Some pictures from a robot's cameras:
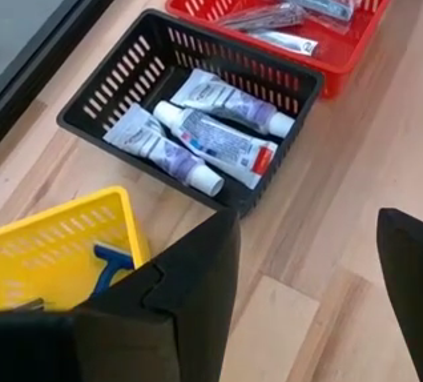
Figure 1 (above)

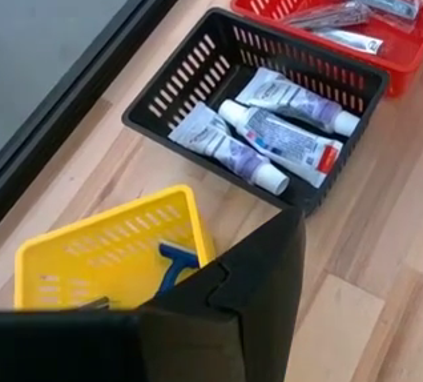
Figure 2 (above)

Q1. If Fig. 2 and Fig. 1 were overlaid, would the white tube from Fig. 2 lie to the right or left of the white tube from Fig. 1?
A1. right

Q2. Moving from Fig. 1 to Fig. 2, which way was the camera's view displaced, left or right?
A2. left

